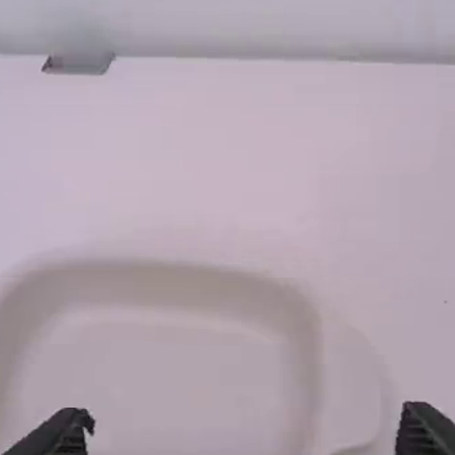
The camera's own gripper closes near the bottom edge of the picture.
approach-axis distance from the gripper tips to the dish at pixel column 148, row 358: 17.8 centimeters.
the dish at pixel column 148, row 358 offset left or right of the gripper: Left: 5.7 centimeters.
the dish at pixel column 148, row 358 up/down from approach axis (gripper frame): Down: 12.4 centimeters.
